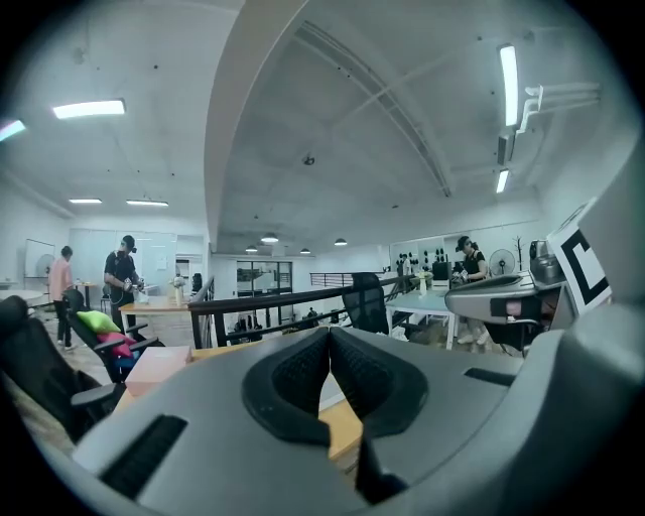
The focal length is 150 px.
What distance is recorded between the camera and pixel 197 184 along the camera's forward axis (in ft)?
9.794

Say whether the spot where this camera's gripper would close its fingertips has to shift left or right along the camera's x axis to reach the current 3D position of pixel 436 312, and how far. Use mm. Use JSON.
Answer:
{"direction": "right", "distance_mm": 1117}

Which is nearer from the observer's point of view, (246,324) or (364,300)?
(364,300)

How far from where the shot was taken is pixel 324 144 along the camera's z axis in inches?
102.12

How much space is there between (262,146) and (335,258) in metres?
5.723

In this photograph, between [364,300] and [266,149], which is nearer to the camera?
[364,300]

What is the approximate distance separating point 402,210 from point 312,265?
16.239 ft

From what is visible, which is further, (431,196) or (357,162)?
(431,196)

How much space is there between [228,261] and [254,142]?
217.80 inches

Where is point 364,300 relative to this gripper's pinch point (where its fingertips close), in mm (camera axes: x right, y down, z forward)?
(361, 387, 1287)

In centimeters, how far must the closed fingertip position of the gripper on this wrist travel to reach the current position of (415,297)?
222.1

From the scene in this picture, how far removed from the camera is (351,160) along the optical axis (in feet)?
10.108

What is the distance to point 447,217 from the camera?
175.20 inches

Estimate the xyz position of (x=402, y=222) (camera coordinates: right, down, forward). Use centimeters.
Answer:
(305.4, -129.5, 561.1)

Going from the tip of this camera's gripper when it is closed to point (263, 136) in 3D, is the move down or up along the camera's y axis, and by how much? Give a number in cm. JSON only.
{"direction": "up", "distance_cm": 219.9}

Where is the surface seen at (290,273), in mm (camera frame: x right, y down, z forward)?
(-1744, 945, 7490)

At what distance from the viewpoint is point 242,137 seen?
2157 millimetres

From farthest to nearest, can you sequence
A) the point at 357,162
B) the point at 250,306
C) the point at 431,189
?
1. the point at 431,189
2. the point at 357,162
3. the point at 250,306

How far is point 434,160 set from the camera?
254.2 centimetres

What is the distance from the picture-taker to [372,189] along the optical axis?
4.384 meters

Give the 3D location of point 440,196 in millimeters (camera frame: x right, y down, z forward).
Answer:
(4026, -2058, 4391)

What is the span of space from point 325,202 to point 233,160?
10.330 ft

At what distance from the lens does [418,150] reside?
7.789 ft

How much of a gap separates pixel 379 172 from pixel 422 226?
9.836ft

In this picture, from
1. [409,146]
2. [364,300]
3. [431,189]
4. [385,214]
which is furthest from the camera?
[385,214]

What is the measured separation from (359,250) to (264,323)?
650.6 centimetres

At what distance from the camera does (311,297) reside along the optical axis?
1237 millimetres
